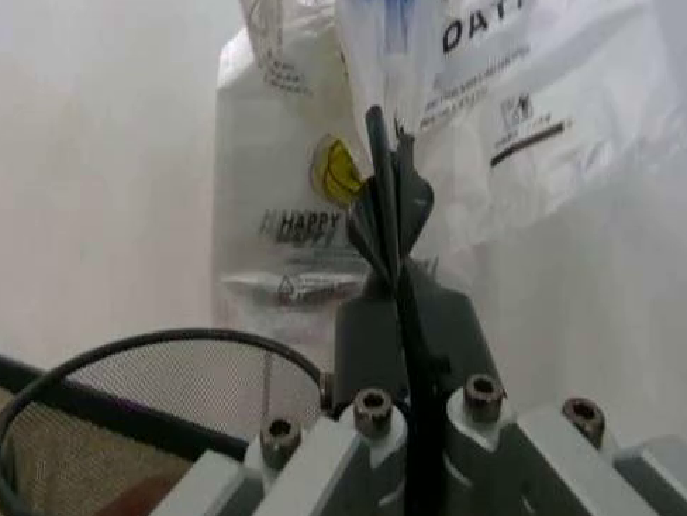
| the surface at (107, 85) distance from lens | 26.2 inches |
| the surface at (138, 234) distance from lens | 27.1 inches |
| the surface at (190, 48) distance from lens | 24.4 inches |
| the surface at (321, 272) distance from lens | 22.6 inches |
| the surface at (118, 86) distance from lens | 26.0 inches |
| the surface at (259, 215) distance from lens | 21.6 inches |
